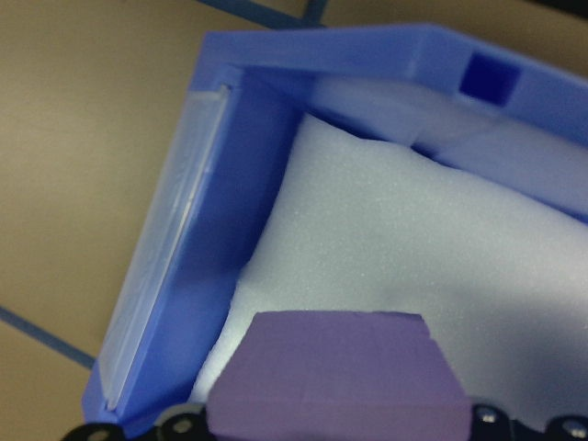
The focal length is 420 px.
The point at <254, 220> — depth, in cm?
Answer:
20.4
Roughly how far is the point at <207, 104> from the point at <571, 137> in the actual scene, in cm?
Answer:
12.7
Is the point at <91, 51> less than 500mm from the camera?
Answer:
yes
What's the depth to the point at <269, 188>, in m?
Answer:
0.203
